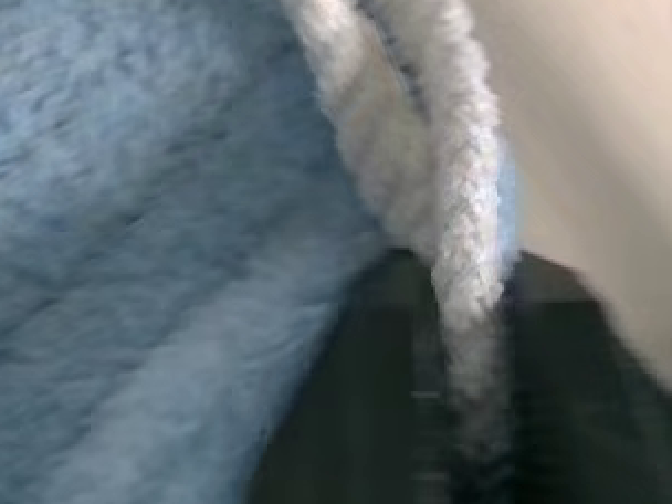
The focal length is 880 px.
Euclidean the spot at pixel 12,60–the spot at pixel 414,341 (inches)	2.3
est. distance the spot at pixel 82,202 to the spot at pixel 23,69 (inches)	0.6
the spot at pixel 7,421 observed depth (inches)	3.5
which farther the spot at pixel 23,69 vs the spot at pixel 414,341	spot at pixel 23,69
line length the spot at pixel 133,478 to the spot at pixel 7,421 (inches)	0.6
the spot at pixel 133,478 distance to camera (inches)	3.2
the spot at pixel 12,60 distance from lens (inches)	3.9
